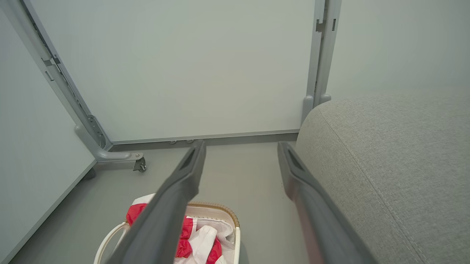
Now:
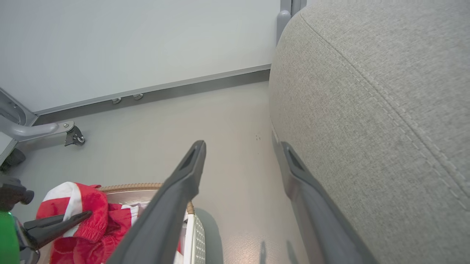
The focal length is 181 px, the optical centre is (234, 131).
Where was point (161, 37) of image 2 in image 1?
[220, 104]
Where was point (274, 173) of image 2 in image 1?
[295, 216]
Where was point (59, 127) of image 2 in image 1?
[131, 156]
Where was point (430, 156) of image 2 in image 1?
[373, 190]
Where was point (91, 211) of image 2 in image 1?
hidden
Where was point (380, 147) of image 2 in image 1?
[354, 186]
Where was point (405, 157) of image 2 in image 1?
[364, 191]
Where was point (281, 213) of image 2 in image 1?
[300, 249]
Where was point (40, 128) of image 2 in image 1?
[117, 154]
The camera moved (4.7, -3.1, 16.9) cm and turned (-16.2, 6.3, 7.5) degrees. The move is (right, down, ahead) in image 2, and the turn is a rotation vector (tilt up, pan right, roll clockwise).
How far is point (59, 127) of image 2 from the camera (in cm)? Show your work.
Same point in image 1: (131, 156)
Lens distortion: too large to triangulate
Estimated depth ≈ 57.8 cm
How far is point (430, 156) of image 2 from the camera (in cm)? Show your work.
Same point in image 1: (373, 190)
Lens distortion: too large to triangulate
Estimated depth ≈ 10.8 cm
